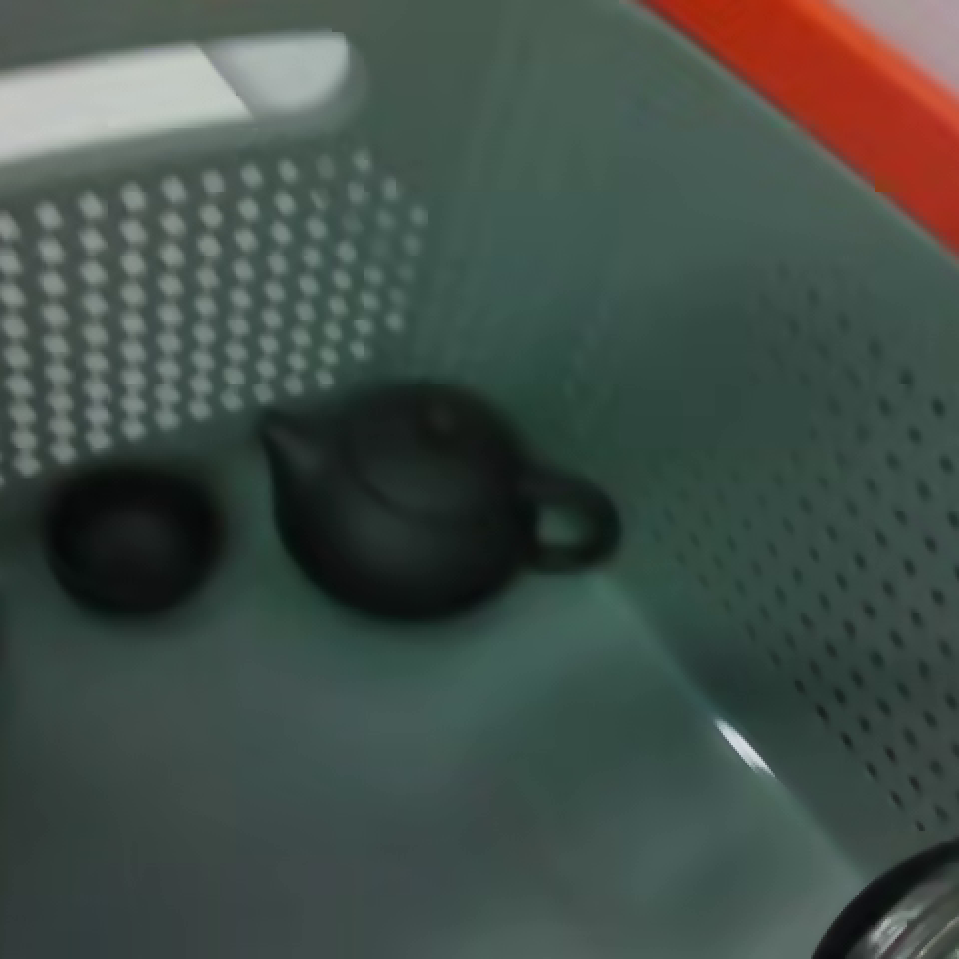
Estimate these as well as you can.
In this image, is the dark teapot narrower than 3 cm? Answer yes or no. No.
What depth would a depth sensor at the camera report for the small dark cup? Approximately 34.4 cm.
please estimate depth for the dark teapot Approximately 33.7 cm.
